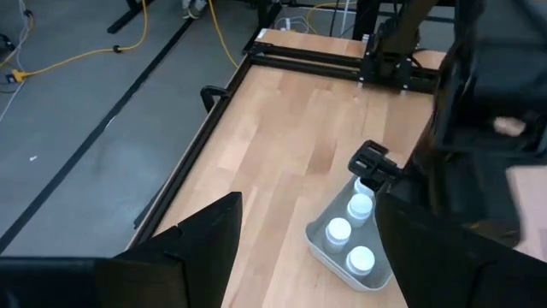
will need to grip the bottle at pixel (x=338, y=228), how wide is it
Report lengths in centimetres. 3.6 centimetres.
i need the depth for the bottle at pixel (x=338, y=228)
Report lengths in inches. 17.5 inches.
